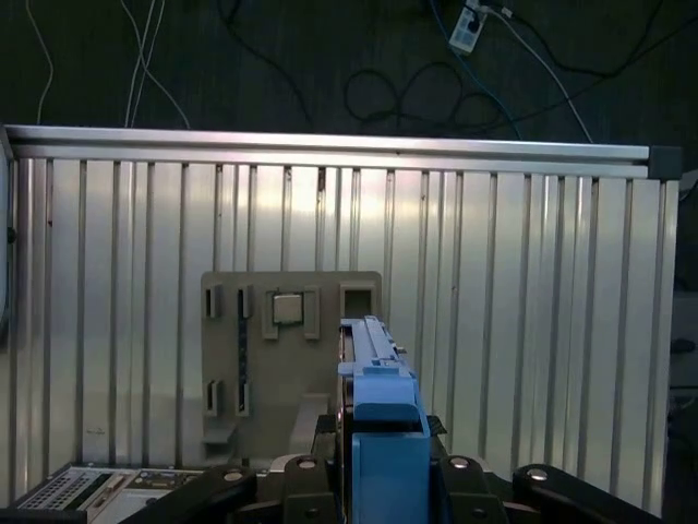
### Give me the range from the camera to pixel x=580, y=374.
Approximately 50.6 cm

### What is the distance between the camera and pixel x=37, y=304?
Approximately 50.2 cm

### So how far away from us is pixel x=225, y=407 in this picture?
Approximately 49.7 cm

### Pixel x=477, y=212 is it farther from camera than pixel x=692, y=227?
Nope

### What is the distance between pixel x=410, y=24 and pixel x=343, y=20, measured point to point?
Approximately 21.0 cm

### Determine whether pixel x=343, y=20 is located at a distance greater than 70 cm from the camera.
Yep

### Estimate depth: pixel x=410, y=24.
Approximately 132.7 cm

